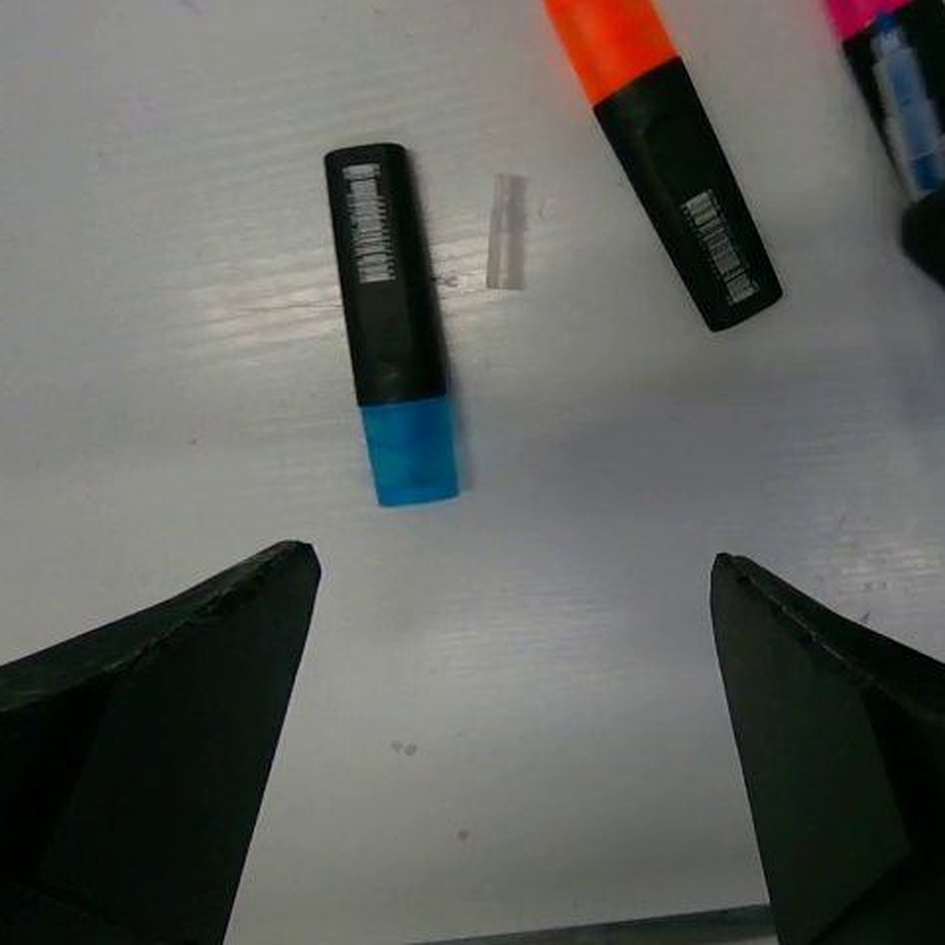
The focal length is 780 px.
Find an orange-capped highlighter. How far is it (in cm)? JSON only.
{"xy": [632, 73], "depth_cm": 20.7}
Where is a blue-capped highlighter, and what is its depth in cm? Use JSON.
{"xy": [378, 235], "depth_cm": 22.1}
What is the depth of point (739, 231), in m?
0.219
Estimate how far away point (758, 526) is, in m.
0.252
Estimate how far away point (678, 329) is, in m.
0.238
